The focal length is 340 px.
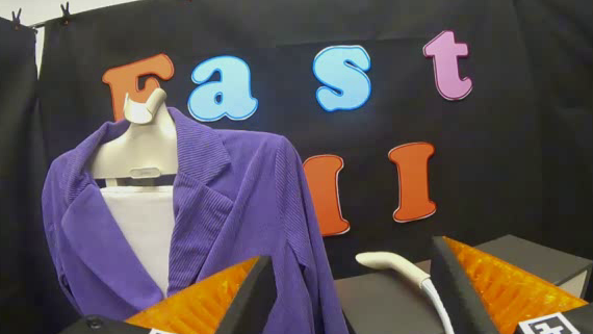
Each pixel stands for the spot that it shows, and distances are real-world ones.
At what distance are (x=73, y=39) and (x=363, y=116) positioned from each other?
4.639ft

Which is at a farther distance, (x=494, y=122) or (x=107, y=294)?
(x=494, y=122)

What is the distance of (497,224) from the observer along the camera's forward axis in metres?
1.35

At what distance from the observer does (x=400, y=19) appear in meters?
1.32

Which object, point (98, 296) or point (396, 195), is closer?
point (98, 296)

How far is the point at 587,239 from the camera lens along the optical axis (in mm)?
1117

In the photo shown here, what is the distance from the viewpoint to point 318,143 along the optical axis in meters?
1.31

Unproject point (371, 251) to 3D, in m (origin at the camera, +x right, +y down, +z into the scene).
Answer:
(0.296, 0.406, 1.348)

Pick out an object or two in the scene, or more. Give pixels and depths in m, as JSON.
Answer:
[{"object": "purple jacket", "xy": [238, 231], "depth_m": 0.515}, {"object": "mannequin", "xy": [139, 148], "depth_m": 0.534}, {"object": "garment steamer", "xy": [405, 272], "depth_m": 0.825}]

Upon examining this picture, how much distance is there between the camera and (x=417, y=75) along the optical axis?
1321mm

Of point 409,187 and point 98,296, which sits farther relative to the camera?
point 409,187

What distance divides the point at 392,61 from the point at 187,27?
0.90 meters

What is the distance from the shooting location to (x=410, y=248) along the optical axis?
134.7 cm

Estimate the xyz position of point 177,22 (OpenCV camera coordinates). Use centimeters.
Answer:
(-54.1, -68.3, 128.7)

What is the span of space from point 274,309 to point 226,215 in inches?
7.37

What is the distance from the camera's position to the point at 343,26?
1.31 metres

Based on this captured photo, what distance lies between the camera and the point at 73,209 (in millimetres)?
485

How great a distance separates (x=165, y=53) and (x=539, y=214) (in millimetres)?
1923
